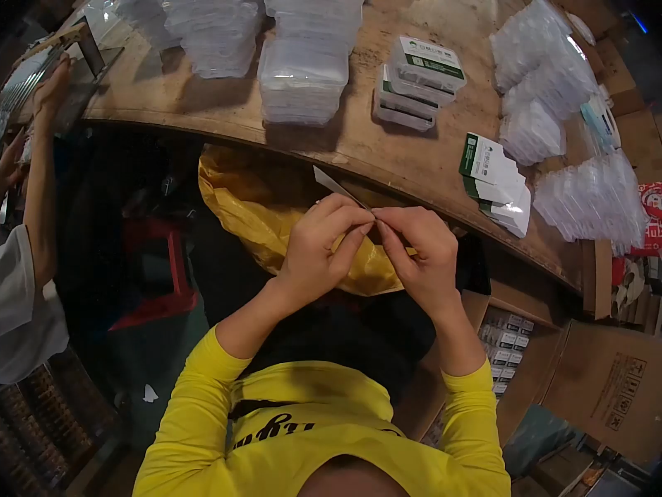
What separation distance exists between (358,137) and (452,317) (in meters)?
0.24

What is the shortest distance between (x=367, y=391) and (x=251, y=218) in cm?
33.0

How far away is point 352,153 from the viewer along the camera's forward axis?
30.6 cm

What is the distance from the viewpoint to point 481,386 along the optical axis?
0.26 metres

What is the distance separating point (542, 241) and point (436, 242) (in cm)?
34.8

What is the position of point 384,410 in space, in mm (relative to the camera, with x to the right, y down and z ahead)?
(92, 271, 359)

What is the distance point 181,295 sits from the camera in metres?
0.75

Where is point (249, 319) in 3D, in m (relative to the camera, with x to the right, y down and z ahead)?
(-0.081, 0.070, 0.237)

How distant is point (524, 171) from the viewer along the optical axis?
0.35 m

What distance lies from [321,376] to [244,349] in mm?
149

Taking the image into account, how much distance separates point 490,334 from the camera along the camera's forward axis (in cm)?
67.6

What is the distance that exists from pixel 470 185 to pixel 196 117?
39.4cm

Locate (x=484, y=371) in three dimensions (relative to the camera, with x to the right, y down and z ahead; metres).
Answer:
(0.203, 0.157, 0.259)

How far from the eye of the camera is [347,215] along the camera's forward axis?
204 mm

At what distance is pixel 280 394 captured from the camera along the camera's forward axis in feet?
1.06

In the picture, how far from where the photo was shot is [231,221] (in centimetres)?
38.9

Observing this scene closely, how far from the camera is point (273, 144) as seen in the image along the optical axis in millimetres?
289

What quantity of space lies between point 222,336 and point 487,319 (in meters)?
0.82
